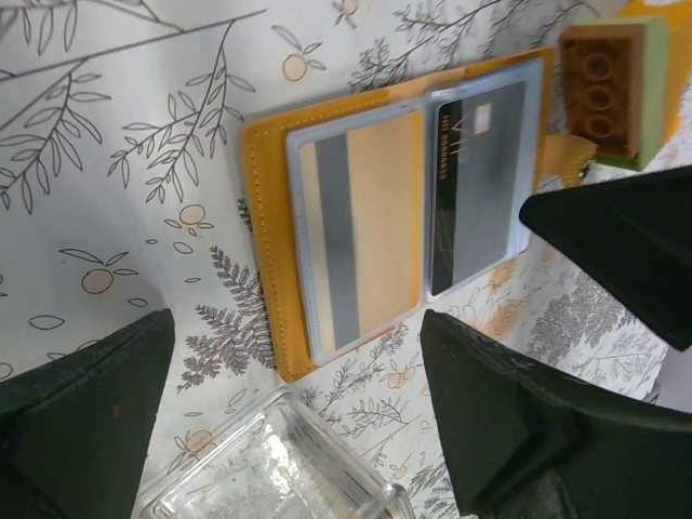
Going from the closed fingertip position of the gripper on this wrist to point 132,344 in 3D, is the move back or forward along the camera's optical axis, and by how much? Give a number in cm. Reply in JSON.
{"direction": "back", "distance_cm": 4.2}

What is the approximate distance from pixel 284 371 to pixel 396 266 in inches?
2.43

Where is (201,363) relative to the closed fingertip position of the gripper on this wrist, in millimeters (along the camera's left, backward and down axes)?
(37, -14, 17)

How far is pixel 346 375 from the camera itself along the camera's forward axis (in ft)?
0.708

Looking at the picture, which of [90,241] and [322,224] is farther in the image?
[322,224]

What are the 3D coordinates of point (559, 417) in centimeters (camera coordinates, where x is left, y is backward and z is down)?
(-3.2, -7.2, 2.4)

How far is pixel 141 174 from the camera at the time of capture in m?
0.127

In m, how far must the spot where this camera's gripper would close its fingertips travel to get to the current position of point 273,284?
0.021

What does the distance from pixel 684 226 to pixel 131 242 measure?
0.607 feet

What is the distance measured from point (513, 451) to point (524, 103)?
0.164 m

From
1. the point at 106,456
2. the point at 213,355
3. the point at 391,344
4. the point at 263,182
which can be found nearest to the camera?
the point at 106,456

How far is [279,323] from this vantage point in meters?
0.171

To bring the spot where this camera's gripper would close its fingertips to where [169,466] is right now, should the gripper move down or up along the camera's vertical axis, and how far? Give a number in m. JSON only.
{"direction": "down", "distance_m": 0.058}

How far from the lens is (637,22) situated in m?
0.205

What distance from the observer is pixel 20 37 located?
99mm

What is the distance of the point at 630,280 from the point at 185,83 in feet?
0.560

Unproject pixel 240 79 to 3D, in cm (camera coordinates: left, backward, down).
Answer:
(3.1, -13.6, -5.3)

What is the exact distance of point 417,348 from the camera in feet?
0.800

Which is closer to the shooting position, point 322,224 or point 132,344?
point 132,344

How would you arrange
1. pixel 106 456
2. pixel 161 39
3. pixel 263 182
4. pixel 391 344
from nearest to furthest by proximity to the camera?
pixel 106 456
pixel 161 39
pixel 263 182
pixel 391 344

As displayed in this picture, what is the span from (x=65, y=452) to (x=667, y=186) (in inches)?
7.78

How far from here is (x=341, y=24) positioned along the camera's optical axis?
15.0 centimetres

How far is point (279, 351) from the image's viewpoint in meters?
0.178

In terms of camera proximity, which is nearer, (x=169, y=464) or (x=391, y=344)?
(x=169, y=464)

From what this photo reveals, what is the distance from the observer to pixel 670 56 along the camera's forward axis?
22.7 centimetres

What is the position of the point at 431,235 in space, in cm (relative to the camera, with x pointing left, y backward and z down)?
(-3.6, -20.0, -1.0)

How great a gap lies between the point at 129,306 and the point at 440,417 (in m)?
0.098
